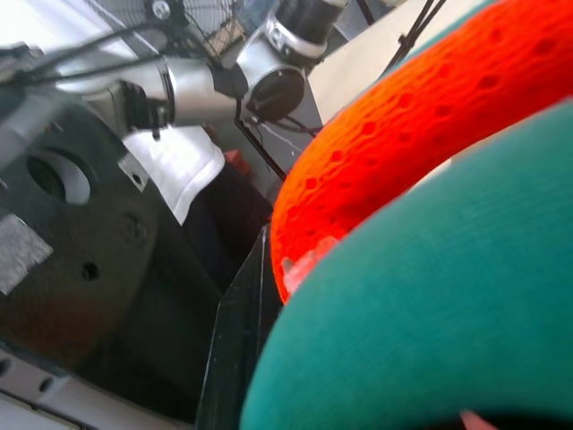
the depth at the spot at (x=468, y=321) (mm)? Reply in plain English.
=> The camera is 47 mm from the spot at (x=468, y=321).
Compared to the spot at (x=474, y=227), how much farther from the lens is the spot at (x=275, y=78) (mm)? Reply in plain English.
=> 322 mm behind.
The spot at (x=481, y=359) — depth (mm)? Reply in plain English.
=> That's 48 mm.
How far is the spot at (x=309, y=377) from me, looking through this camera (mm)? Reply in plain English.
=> Depth: 52 mm.
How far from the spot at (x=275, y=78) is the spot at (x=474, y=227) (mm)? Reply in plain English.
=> Looks like 355 mm.
